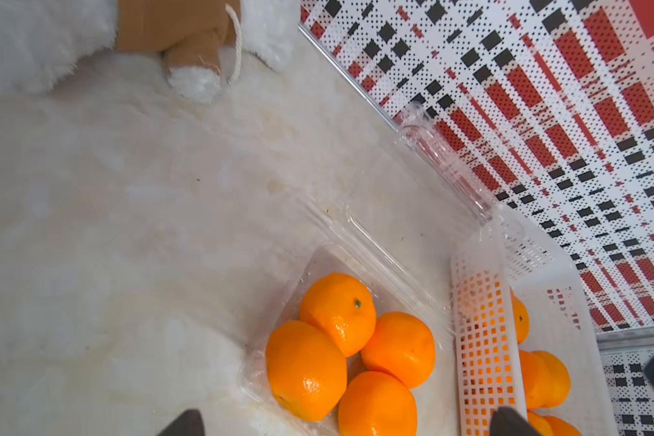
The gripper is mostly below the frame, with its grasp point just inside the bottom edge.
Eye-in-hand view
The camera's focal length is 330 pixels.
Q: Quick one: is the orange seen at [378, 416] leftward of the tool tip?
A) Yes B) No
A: B) No
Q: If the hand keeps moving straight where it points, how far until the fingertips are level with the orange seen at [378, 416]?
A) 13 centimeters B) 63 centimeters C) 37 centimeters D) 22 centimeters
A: A) 13 centimeters
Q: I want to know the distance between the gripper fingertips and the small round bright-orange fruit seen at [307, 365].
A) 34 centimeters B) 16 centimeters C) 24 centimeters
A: B) 16 centimeters
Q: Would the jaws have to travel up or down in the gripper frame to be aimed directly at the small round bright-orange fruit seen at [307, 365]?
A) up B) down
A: B) down
